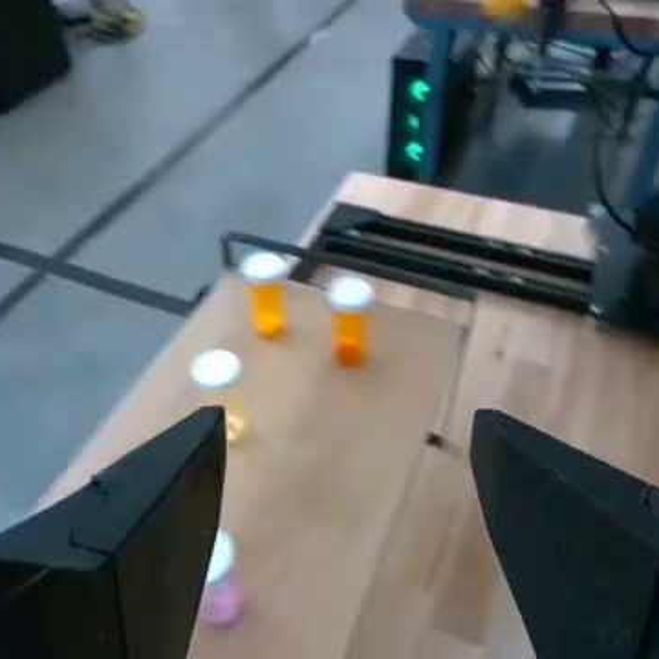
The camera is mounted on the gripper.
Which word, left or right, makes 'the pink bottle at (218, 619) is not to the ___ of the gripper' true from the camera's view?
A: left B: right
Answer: B
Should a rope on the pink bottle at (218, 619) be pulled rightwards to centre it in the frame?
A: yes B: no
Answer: A
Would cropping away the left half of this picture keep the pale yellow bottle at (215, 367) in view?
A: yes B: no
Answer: B
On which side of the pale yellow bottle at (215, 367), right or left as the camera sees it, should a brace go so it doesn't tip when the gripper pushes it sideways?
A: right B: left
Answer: B
